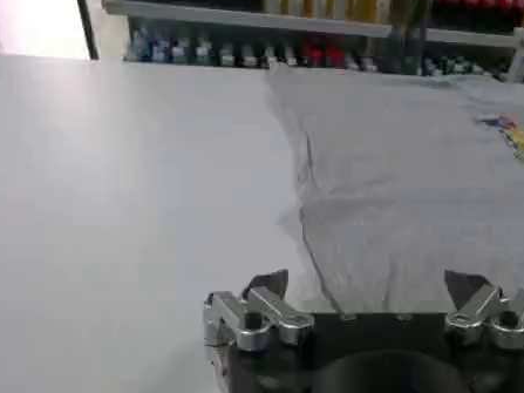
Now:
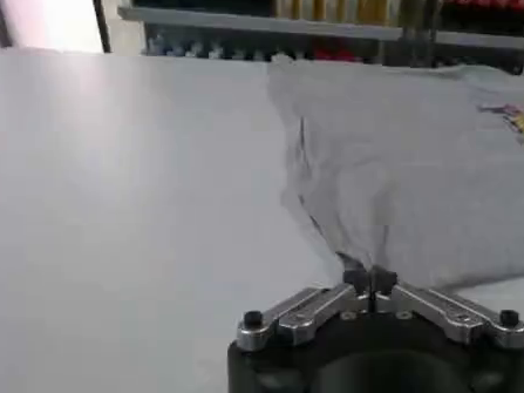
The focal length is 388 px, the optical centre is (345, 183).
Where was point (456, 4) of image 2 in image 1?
[445, 1]
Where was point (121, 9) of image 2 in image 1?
[104, 2]
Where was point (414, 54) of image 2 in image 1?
[403, 51]
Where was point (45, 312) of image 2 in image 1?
[76, 353]
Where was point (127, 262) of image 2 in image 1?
[150, 296]
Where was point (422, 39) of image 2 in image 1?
[412, 36]
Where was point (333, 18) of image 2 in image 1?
[323, 14]
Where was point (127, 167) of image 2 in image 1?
[137, 191]
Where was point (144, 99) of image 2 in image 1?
[145, 112]
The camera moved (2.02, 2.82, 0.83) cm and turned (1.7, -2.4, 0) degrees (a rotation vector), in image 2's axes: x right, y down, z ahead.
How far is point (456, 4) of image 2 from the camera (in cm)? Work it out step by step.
Same point in image 1: (445, 1)
Lens distortion: small
Corrected for the turn = (445, 1) rotated by (-1.7, 2.4, 0) degrees = (461, 13)
Shift in y = 13 - 4 = 9 px, too small to triangulate
Depth by eye ~ 132.3 cm
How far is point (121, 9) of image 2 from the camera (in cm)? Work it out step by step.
Same point in image 1: (104, 2)
Lens distortion: small
Corrected for the turn = (104, 2) rotated by (-1.7, 2.4, 0) degrees = (129, 20)
Shift in y = 20 - 9 = 11 px
Pixels from centre = 20 - 183 = -163 px
Depth = (focal length * move down - pixels from centre * move ahead) / shift = (388 * 2.82 - (-163) * 0.83) / 11 = (1094.16 - (-135.29)) / 11 = 1229.45 / 11 = 111.8 cm
